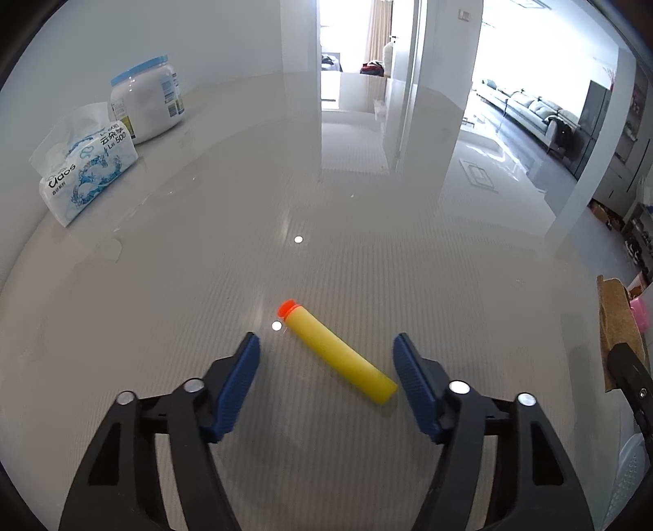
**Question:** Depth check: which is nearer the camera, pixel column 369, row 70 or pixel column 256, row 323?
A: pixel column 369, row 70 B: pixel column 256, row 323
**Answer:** B

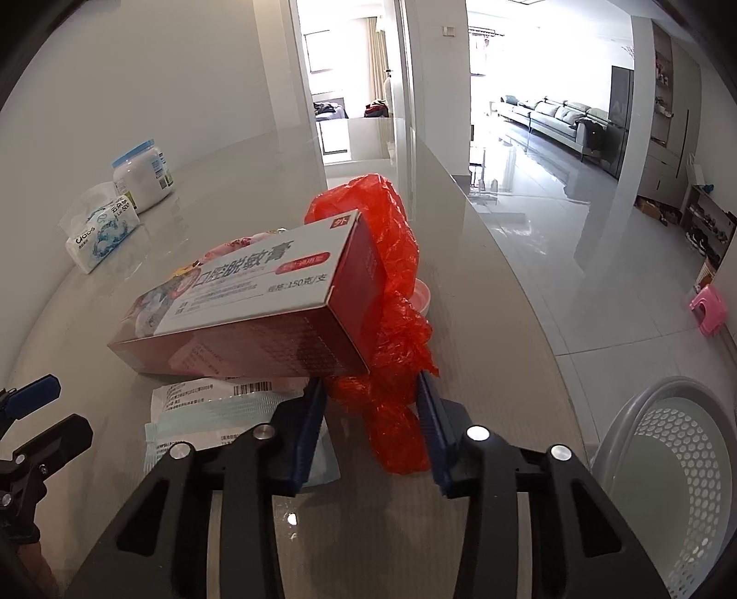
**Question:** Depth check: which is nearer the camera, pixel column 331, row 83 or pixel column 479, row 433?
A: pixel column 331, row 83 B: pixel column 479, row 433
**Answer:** B

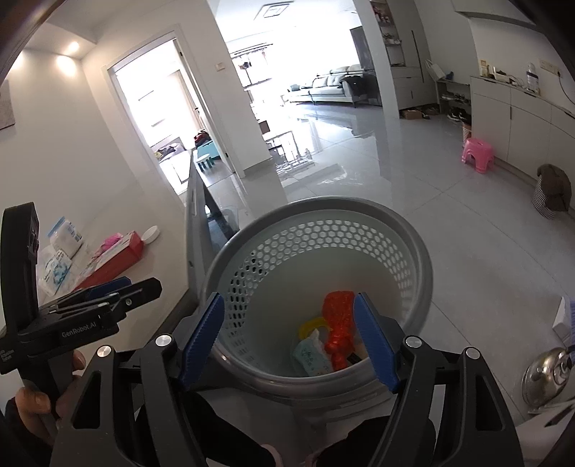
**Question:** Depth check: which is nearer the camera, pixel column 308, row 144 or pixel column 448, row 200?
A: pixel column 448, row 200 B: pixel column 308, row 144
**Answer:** A

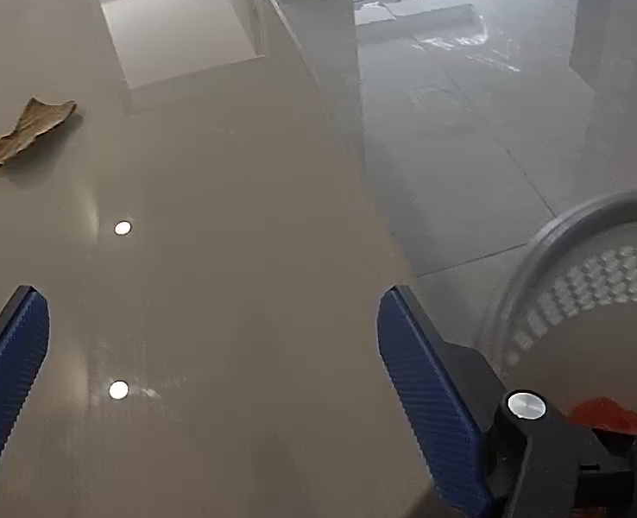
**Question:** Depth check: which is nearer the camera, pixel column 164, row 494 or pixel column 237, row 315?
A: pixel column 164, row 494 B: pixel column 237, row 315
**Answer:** A

